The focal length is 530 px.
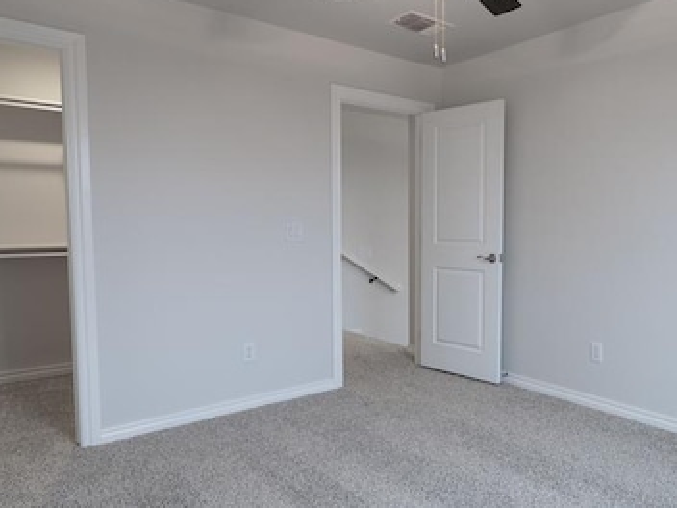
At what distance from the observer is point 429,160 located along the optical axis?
4.00 meters

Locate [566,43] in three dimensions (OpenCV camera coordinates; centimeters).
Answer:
(144, -133, 313)

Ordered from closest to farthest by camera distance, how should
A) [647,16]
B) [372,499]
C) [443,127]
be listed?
[372,499], [647,16], [443,127]

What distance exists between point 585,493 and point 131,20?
321cm

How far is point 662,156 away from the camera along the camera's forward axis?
2619 mm

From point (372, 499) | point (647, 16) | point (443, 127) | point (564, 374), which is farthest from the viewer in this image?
point (443, 127)

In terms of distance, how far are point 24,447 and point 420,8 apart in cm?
309

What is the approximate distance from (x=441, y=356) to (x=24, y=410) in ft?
8.74

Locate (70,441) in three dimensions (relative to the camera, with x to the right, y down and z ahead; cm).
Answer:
(-133, 97, 308)

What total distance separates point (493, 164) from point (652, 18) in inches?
51.3

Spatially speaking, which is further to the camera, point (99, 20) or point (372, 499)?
point (99, 20)

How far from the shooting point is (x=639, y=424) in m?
2.74

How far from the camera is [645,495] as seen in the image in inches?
79.2

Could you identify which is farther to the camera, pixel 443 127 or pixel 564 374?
pixel 443 127

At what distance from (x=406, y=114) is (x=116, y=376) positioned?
261cm

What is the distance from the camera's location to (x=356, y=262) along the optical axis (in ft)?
18.5

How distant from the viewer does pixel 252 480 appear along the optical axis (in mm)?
2478

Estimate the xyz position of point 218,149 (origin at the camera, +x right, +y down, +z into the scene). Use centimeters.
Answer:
(-65, -61, 331)

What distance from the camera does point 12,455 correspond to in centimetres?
294

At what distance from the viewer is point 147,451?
2.89 metres

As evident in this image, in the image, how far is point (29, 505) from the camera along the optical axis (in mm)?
2408

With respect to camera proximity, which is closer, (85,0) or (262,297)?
(85,0)

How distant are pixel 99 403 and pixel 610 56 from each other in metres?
3.40
